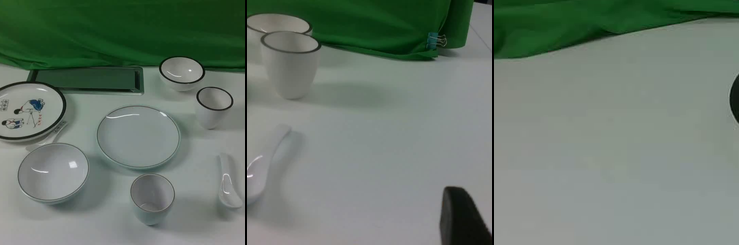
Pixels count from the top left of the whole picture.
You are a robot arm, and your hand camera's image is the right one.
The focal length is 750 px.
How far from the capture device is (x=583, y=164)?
1.535ft

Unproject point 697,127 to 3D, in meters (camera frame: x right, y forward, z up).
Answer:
(0.051, 0.477, -0.002)

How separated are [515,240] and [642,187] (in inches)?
2.97

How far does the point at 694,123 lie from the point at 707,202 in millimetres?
90

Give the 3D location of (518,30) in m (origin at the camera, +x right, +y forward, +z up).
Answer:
(-0.076, 0.631, 0.072)

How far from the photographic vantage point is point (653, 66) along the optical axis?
0.570m

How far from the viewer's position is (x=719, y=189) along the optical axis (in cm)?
41.2

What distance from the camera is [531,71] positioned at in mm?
604

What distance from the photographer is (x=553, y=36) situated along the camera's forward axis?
24.62 inches

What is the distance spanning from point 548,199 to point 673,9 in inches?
9.79

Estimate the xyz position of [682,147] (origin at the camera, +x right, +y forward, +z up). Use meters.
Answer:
(0.040, 0.459, -0.015)

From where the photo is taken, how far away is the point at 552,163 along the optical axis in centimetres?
47.6

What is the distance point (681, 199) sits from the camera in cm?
41.2

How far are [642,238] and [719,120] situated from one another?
0.398ft

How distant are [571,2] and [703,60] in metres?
0.132

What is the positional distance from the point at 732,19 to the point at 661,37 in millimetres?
61

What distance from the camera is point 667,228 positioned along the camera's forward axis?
0.392 metres

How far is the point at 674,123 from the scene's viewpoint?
0.488 metres
